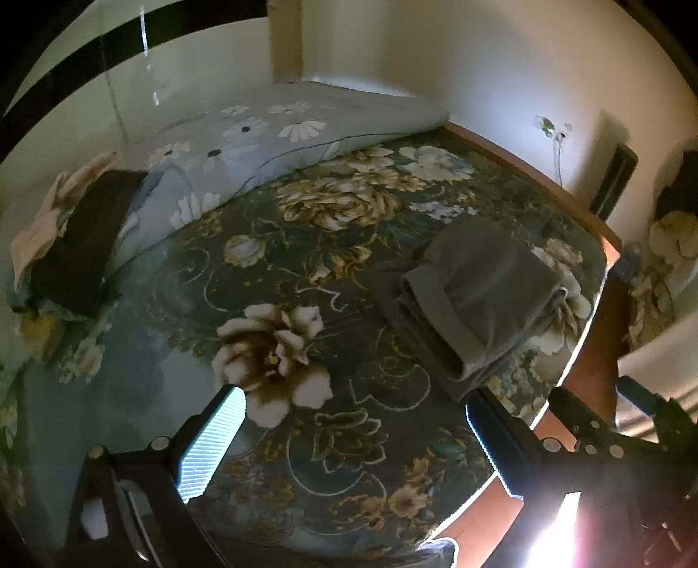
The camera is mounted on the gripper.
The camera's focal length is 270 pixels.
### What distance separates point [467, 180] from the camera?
about 21.1 inches

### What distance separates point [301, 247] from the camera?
about 16.1 inches

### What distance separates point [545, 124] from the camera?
about 41.6 inches

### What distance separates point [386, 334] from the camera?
about 12.9 inches

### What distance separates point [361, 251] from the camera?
about 15.9 inches

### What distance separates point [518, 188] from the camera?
about 21.2 inches

